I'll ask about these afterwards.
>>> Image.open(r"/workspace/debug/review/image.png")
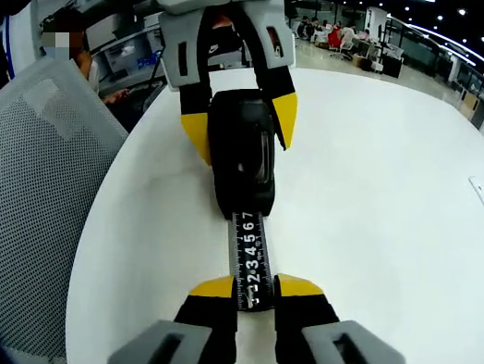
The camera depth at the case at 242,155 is 12.5 cm.
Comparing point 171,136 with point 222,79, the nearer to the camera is point 171,136.
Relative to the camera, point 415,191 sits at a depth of 16.4 cm.
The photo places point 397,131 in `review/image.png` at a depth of 24.9 cm.
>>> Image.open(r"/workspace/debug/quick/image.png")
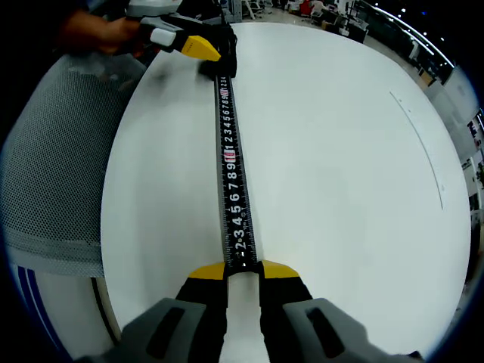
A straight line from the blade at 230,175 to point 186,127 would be 9.1 cm long.
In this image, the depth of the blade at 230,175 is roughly 14.3 cm.
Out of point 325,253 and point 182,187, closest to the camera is point 325,253.
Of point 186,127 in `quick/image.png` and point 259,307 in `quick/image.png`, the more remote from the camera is point 186,127 in `quick/image.png`.
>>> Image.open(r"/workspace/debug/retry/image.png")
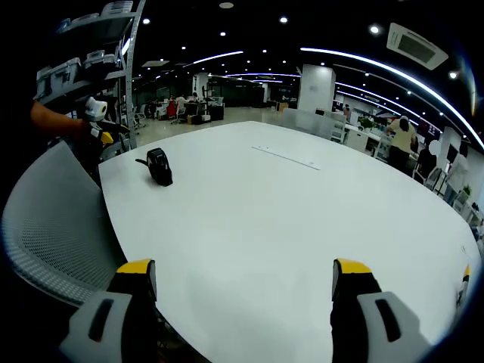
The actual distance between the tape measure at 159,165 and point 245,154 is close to 32.8 cm.
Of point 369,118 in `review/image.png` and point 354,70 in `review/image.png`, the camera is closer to point 369,118 in `review/image.png`.
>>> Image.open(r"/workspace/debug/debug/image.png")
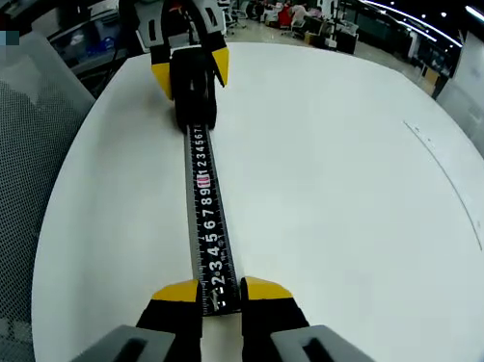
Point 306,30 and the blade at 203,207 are 543.5 cm apart.
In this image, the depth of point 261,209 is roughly 16.7 cm.
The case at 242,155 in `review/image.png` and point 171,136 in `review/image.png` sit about 17.1 cm from each other.
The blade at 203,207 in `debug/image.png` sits 15.2 cm from the camera.
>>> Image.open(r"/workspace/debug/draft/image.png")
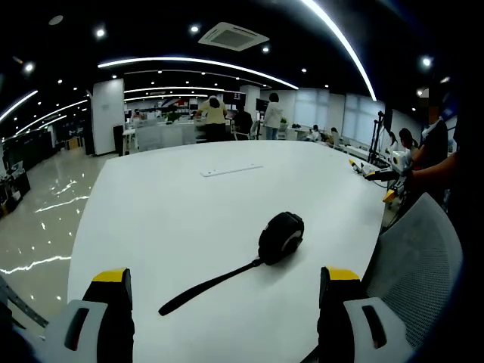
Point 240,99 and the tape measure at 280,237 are 422.0 cm apart.
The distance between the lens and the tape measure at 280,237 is 23.6 cm.
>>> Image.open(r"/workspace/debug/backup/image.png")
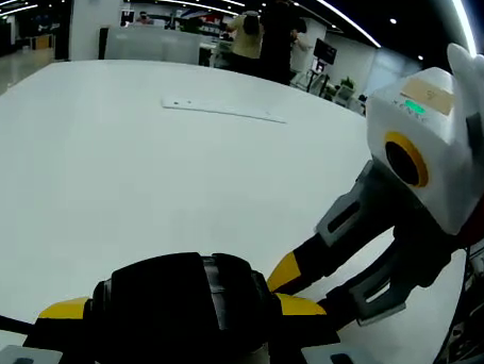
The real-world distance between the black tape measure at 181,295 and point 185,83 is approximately 63.1 cm.
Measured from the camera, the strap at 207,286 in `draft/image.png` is 22.1 cm away.
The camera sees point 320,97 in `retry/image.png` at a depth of 509.2 cm.
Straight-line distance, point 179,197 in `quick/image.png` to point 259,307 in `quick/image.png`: 13.0 cm.
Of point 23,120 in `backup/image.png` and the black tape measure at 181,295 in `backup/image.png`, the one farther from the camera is point 23,120 in `backup/image.png`.
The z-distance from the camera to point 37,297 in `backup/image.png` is 9.3 cm.
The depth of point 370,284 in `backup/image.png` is 11.1 cm.
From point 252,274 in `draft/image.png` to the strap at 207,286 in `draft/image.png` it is 7.6 cm.
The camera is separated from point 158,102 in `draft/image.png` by 587.6 cm.
